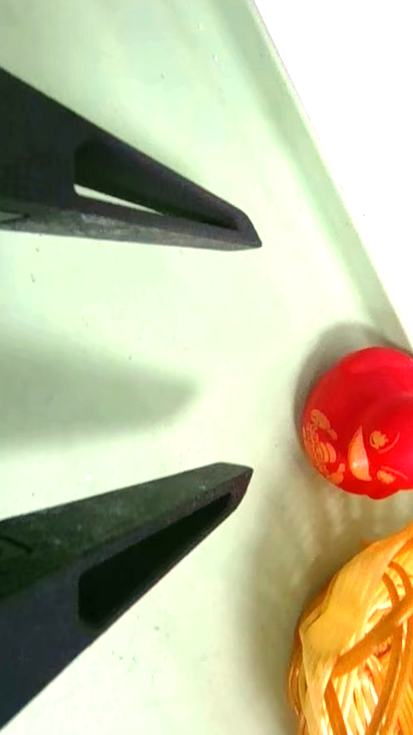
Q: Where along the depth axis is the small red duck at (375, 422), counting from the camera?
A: 14.4 cm
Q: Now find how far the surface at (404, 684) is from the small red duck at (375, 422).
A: 5.8 cm
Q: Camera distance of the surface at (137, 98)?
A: 14.4 cm
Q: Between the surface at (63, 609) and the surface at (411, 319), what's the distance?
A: 16.0 cm
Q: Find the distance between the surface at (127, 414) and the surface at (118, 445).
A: 0.8 cm
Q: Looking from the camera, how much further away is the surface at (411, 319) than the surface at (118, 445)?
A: 5.4 cm
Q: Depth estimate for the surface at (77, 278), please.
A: 13.8 cm
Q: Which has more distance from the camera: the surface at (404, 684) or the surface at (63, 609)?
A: The surface at (404, 684)
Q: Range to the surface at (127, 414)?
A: 14.6 cm
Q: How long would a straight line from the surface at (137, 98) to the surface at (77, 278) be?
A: 5.4 cm
